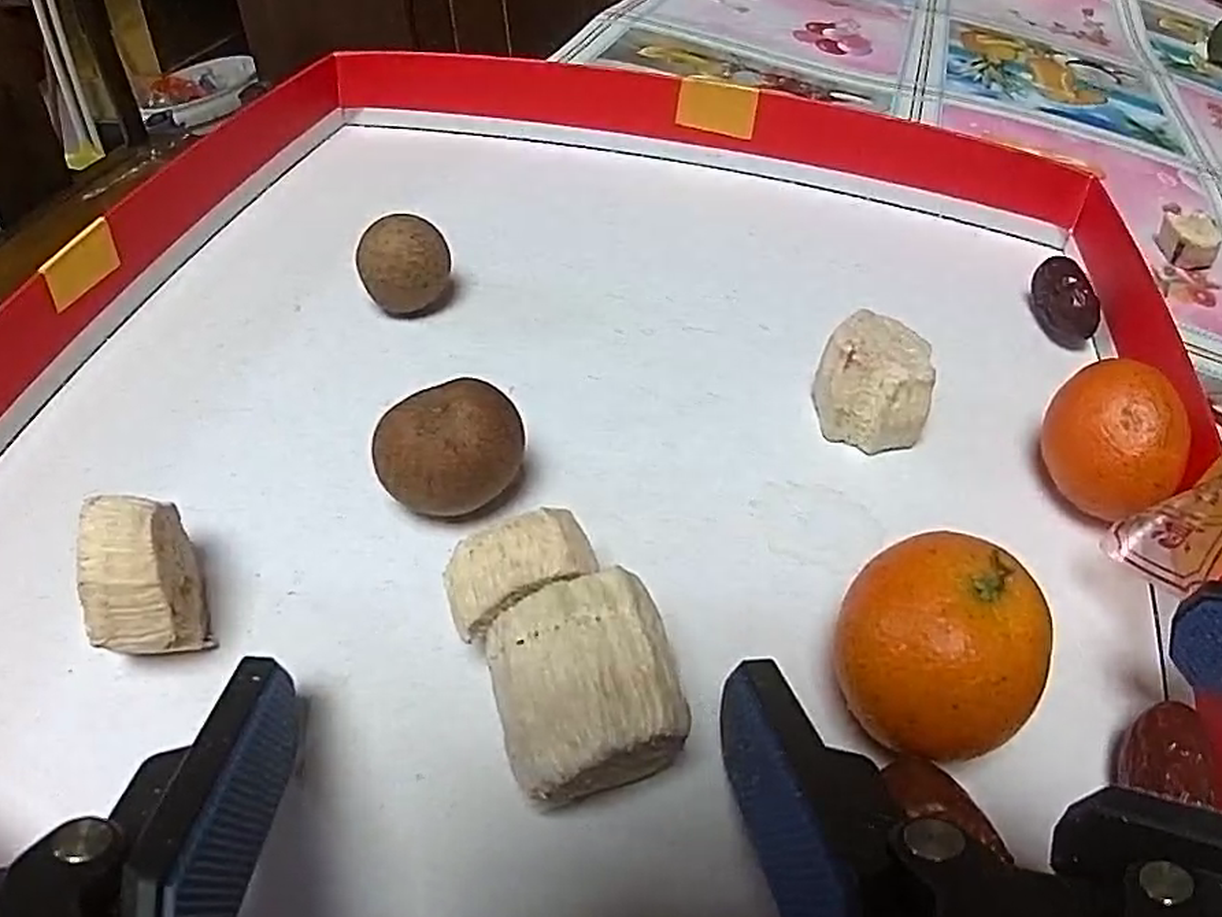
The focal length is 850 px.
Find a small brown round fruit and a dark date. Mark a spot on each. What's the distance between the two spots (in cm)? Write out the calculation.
Small brown round fruit: at (452, 444), depth ≈ 13.7 cm
Dark date: at (1169, 760), depth ≈ 9.8 cm
Gap in the image plane ≈ 12.5 cm
Depth gap = 13.7 - 9.8 = 3.9 cm
Straight-line distance = sqrt(gap in the image plane^2 + depth gap^2) = sqrt(12.5^2 + 3.9^2) = 13.1 cm
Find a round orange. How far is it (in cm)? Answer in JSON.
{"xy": [940, 649], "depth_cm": 10.0}
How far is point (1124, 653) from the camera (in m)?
0.122
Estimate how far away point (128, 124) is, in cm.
102.0
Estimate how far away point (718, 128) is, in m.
0.241
